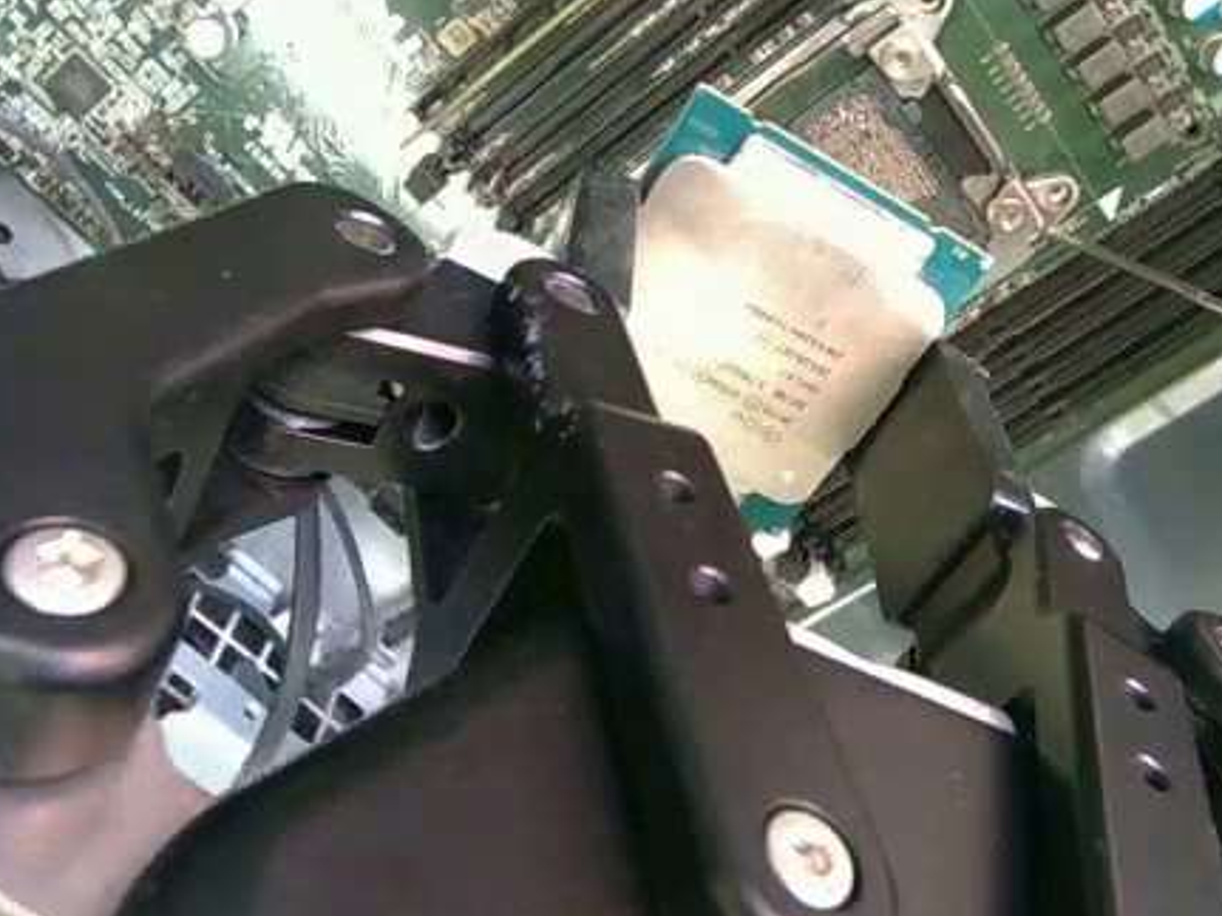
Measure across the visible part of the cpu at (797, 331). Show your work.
Actual size ≈ 4.3 cm
Endpoints: (638, 202), (885, 402)
Size in pixels = √((885 - 638)² + (402 - 202)²) = 318 px
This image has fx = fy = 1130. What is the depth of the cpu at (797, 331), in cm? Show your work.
Distance = focal length · actual size / size in pixels = 1130 · 4.3 / 318 = 15.3 cm
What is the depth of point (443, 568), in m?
0.10
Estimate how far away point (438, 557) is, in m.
0.10
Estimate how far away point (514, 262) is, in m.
0.12
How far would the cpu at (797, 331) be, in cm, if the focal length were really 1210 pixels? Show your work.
Distance = focal length · actual size / size in pixels = 1210 · 4.3 / 318 = 16.4 cm
